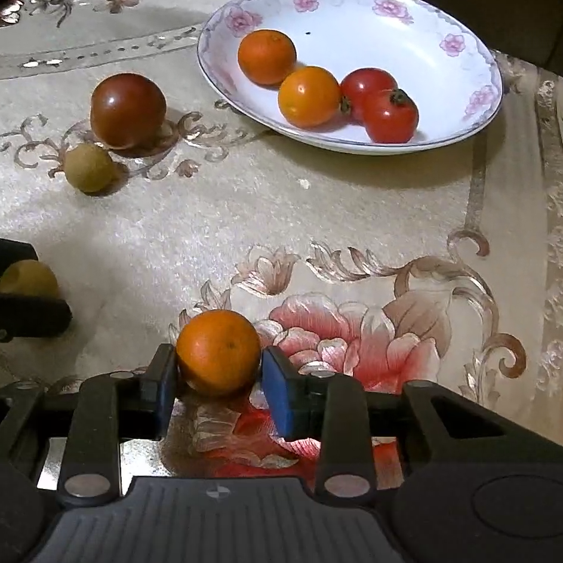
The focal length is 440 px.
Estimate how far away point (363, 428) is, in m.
0.072
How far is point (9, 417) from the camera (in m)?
0.071
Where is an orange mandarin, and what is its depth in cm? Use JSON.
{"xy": [219, 351], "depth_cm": 13.2}
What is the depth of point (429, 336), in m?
0.168
